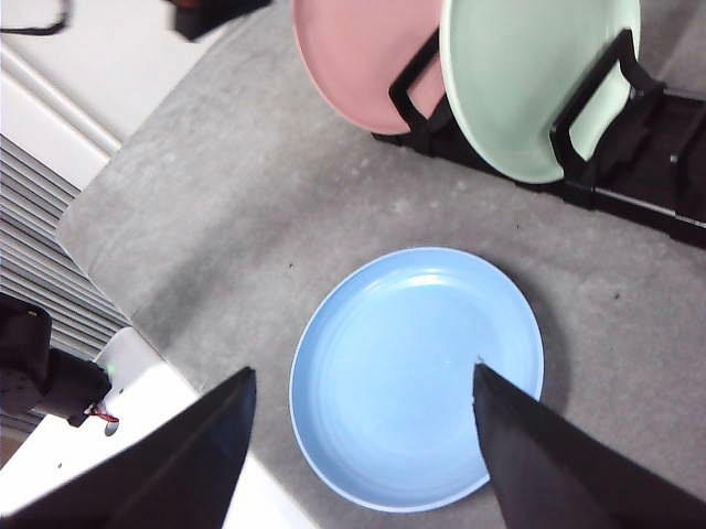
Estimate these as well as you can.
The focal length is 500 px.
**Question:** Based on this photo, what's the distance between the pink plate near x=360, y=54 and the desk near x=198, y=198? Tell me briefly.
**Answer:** About 29.8 cm.

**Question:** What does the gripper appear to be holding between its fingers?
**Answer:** Nothing, apparently

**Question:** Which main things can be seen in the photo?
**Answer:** Blue, green and pink plates, black rack, grey surface, gripper fingers

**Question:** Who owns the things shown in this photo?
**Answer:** Can't tell from the photo

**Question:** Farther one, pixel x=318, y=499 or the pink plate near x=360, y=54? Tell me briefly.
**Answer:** I'd go with the pink plate near x=360, y=54.

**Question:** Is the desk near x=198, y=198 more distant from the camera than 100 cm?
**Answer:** No

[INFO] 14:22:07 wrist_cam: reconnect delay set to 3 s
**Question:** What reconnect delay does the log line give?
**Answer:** 3 s

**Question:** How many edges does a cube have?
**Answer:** 12

